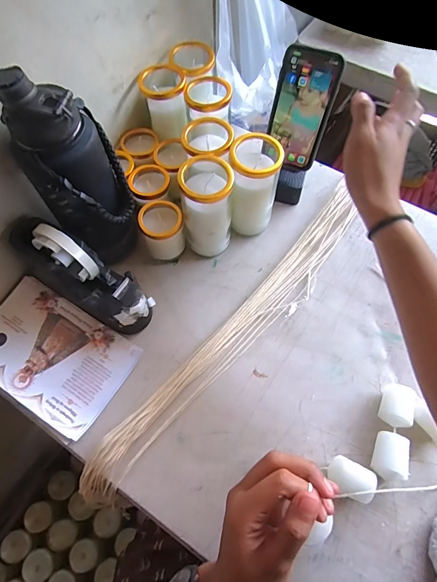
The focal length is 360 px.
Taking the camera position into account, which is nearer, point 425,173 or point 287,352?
point 287,352

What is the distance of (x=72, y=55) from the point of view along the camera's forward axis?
1.393ft

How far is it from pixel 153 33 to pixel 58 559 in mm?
1110

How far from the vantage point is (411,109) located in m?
0.377

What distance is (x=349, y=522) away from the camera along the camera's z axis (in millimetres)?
400

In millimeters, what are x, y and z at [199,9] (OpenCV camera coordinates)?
(-31, -458, 579)

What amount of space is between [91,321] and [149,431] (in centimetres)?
17.4

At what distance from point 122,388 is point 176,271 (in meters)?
0.186

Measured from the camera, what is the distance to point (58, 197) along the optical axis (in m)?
0.408

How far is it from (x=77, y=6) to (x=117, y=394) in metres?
0.459

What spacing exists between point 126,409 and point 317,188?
1.505 feet

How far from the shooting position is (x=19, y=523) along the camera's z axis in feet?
2.872

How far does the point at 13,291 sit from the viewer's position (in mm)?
519

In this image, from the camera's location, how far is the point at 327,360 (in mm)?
480

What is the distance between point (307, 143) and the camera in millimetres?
513

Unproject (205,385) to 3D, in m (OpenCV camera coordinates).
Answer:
(-0.017, 0.124, 0.464)

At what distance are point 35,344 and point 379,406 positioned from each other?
0.461 metres

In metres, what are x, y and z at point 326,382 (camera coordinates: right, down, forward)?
(0.142, 0.121, 0.468)

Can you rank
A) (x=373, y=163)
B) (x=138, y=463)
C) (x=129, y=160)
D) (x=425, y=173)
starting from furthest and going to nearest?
(x=425, y=173) → (x=129, y=160) → (x=138, y=463) → (x=373, y=163)

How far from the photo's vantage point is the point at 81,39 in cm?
42.4

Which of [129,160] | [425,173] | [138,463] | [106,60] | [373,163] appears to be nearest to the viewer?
[373,163]

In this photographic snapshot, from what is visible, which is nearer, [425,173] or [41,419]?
[41,419]
